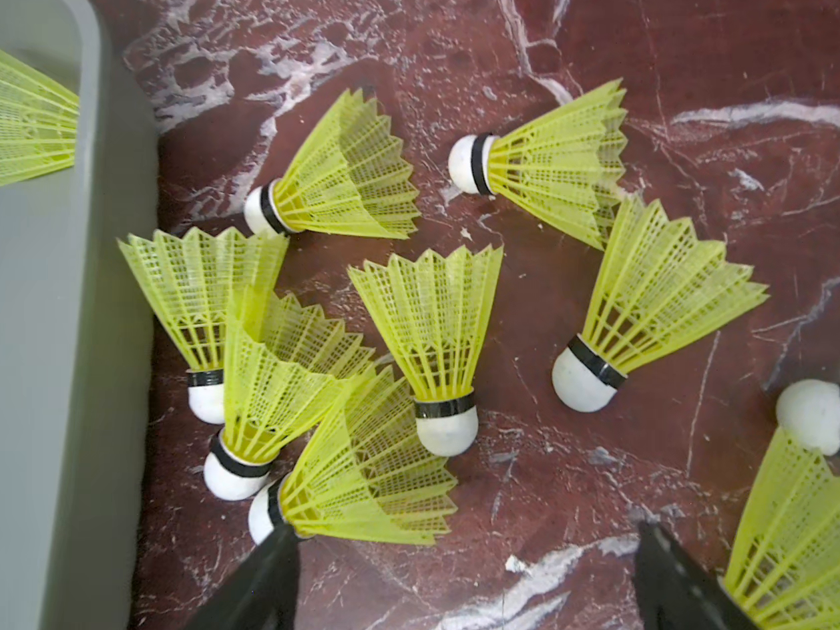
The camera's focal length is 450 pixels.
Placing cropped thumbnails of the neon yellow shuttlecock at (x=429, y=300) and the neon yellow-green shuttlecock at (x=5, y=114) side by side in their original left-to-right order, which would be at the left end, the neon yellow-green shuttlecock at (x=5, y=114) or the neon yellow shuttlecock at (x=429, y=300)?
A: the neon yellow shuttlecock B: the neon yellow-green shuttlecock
B: the neon yellow-green shuttlecock
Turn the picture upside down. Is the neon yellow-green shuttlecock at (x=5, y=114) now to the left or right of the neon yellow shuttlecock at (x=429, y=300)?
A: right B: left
A: right
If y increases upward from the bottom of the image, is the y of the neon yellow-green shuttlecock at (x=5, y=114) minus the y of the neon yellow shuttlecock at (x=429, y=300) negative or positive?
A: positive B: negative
A: positive
